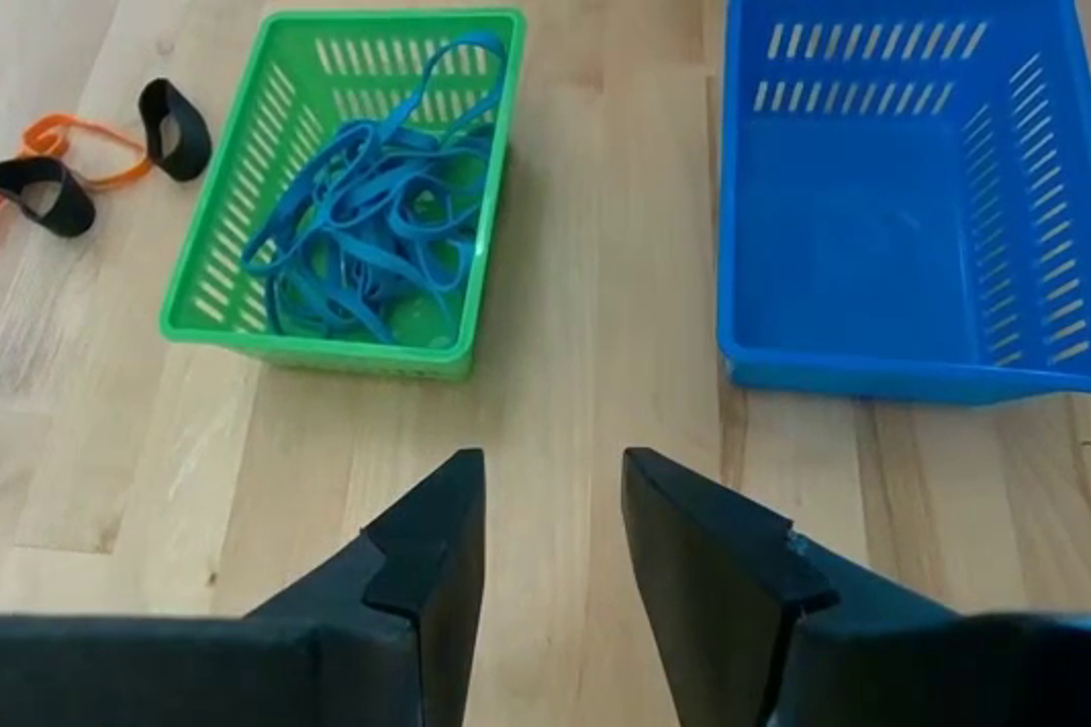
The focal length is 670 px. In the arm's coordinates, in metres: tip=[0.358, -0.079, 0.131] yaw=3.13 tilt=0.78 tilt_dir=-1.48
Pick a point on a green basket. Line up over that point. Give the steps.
Green basket: at (334, 70)
Going straight down, the gripper lands at: (562, 586)
Offset right in the picture ≈ -0.090 m
Offset up in the picture ≈ 0.215 m
Picture right, in the arm's axes = (cos(yaw), sin(yaw)) = (cos(3.13), sin(3.13)) = (-1.000, 0.012)
Picture up, in the arm's axes = (-sin(yaw), cos(yaw)) = (-0.012, -1.000)
Move = offset right · picture right + offset up · picture up = -0.090 · (-1.000, 0.012) + 0.215 · (-0.012, -1.000) = (0.087, -0.216) m
New position = tip + move = (0.358, -0.079) + (0.087, -0.216) = (0.445, -0.295) m
Length of the move = √(0.087² + (-0.216)²) = 0.233 m
Lined up before the move (within 0.02 m)? 0.233 ≥ 0.02, so no
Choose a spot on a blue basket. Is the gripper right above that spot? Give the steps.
Blue basket: at (924, 274)
Going straight down, the gripper lands at: (562, 586)
Offset right in the picture ≈ 0.145 m
Offset up in the picture ≈ 0.111 m
Picture right, in the arm's axes = (cos(yaw), sin(yaw)) = (cos(3.13), sin(3.13)) = (-1.000, 0.012)
Picture up, in the arm's axes = (-sin(yaw), cos(yaw)) = (-0.012, -1.000)
Move = offset right · picture right + offset up · picture up = 0.145 · (-1.000, 0.012) + 0.111 · (-0.012, -1.000) = (-0.146, -0.109) m
New position = tip + move = (0.358, -0.079) + (-0.146, -0.109) = (0.212, -0.188) m
Length of the move = √((-0.146)² + (-0.109)²) = 0.182 m
Lined up (within 0.02 m)? 0.182 ≥ 0.02, so no
